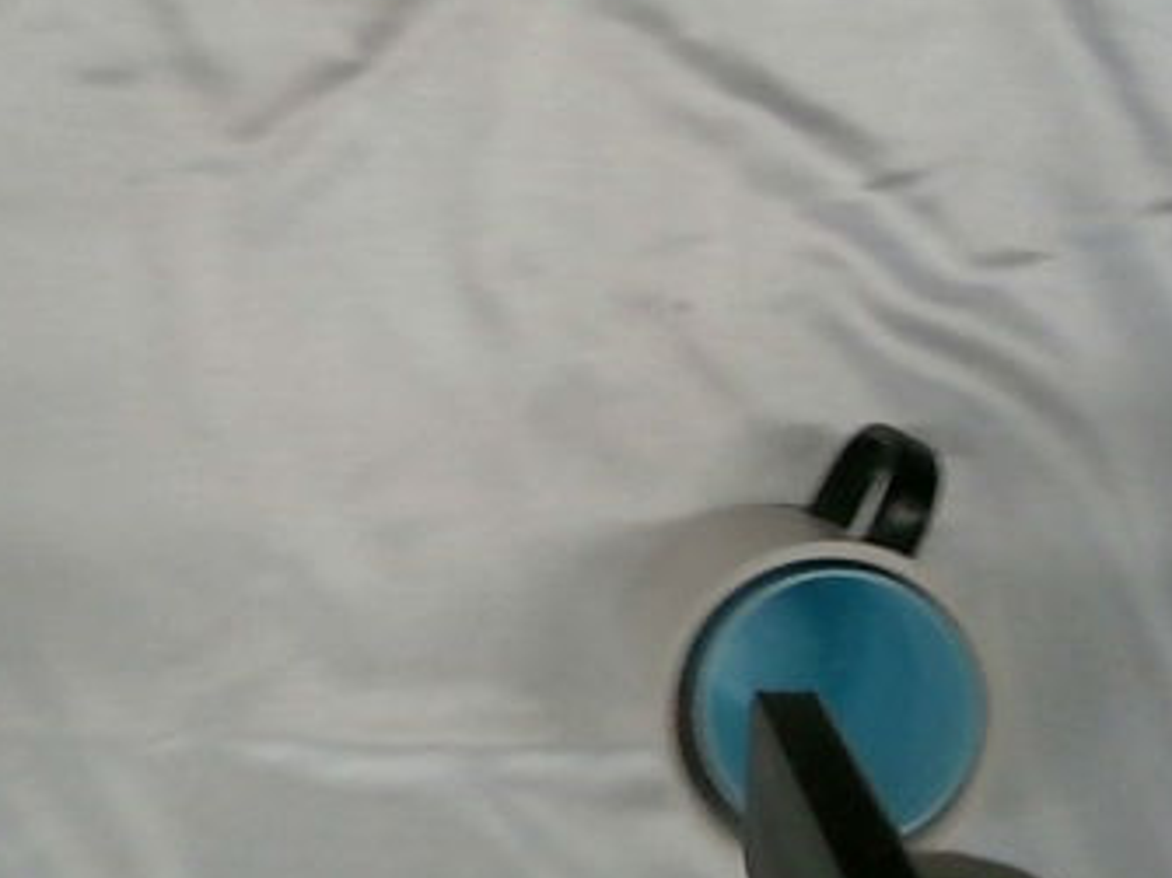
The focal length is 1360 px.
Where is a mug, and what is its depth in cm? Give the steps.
Location: (781, 592)
Endpoints: (667, 678), (954, 616)
Span in the image = sqrt((954 - 667)^2 + (678 - 616)^2) = 294 px
Real span ≈ 8.0 cm
Depth = focal length * real span / span in the image = 1360 * 8.0 / 294 = 37.0 cm
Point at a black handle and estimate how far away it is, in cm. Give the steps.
Location: (890, 466)
Endpoints: (835, 464), (931, 507)
Span in the image = sqrt((931 - 835)^2 + (507 - 464)^2) = 105 px
Real span ≈ 3.0 cm
Depth = focal length * real span / span in the image = 1360 * 3.0 / 105 = 38.9 cm
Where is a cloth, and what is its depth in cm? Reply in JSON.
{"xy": [141, 232], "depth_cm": 46.3}
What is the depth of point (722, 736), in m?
0.376
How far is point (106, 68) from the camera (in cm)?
46.4
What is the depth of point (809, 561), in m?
0.370
